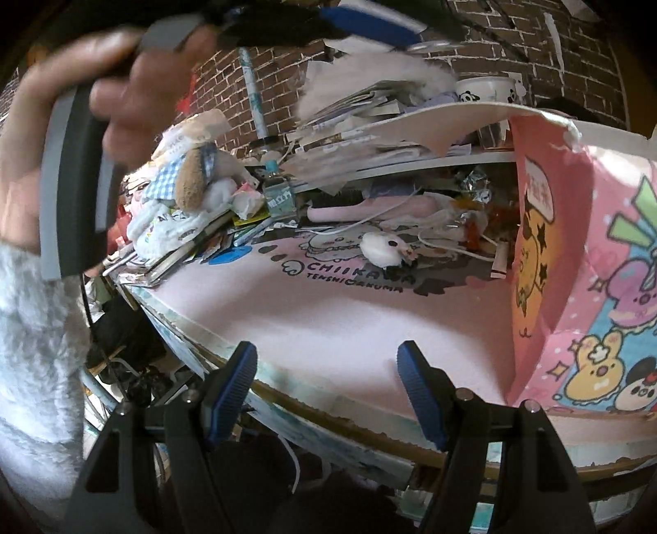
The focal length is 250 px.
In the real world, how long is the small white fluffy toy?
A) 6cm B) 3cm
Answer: A
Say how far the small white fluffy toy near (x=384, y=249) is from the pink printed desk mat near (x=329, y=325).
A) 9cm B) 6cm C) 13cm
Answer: A
